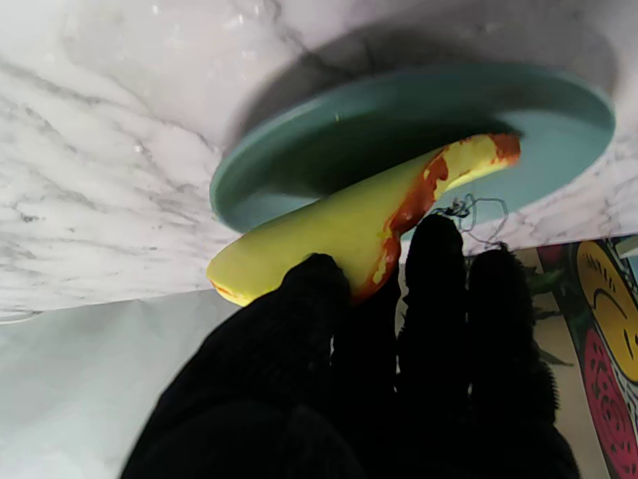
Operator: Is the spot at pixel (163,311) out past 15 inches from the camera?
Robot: yes
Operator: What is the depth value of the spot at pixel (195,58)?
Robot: Around 4.4 inches.
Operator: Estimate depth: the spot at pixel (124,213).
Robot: 8.7 inches, roughly.
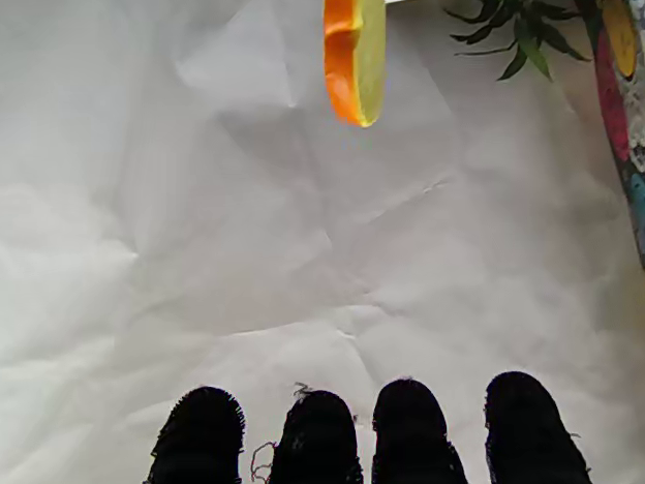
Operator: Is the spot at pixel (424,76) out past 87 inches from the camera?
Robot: no
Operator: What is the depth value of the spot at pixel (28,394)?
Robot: Around 29.4 inches.
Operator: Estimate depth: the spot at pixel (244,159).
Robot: 33.8 inches, roughly.
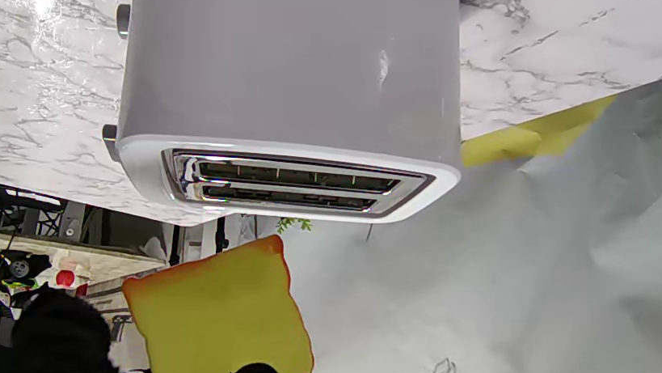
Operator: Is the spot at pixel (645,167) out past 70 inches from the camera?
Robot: no
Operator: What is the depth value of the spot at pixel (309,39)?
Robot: Around 10.5 inches.
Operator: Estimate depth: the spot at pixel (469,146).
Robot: 33.5 inches, roughly.
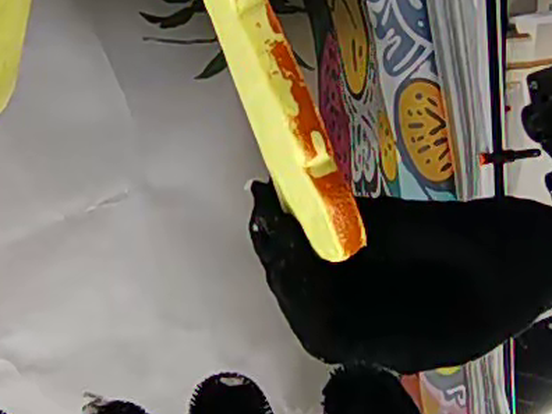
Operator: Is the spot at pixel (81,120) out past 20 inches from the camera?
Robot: yes
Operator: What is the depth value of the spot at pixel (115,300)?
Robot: Around 36.3 inches.
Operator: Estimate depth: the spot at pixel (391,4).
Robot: 54.2 inches, roughly.
